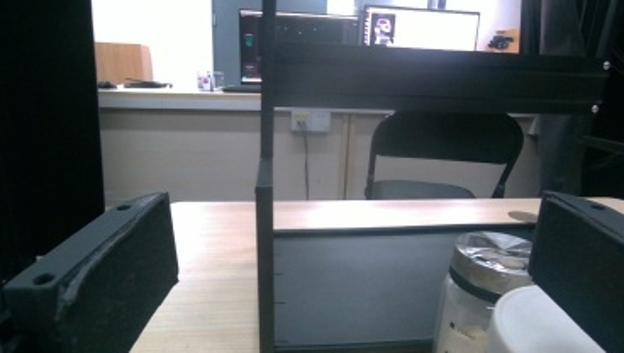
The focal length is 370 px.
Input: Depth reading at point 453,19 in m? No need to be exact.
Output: Approximately 2.1 metres.
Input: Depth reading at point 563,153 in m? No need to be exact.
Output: Approximately 1.5 metres.
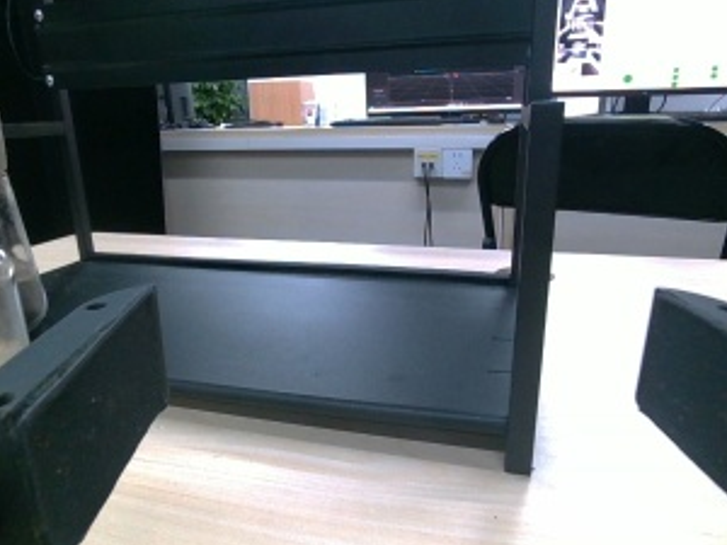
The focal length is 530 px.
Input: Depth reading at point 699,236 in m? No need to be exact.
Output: Approximately 1.6 metres.
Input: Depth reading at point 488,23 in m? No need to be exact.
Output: Approximately 0.4 metres.
